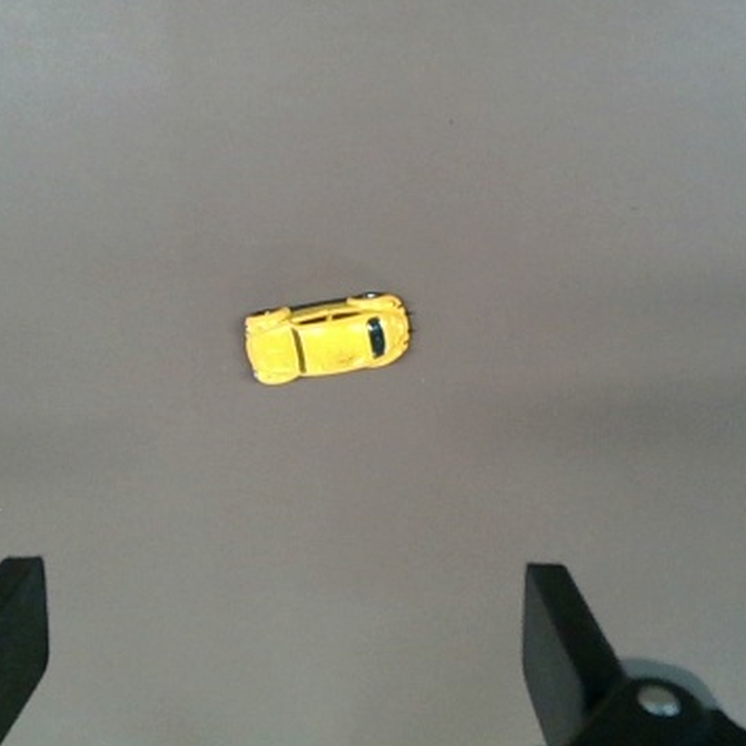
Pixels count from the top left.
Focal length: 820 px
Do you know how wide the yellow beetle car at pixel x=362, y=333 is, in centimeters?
4.5 cm.
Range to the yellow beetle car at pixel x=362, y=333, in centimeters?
50.2 cm.
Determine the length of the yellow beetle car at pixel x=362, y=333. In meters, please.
0.104 m.
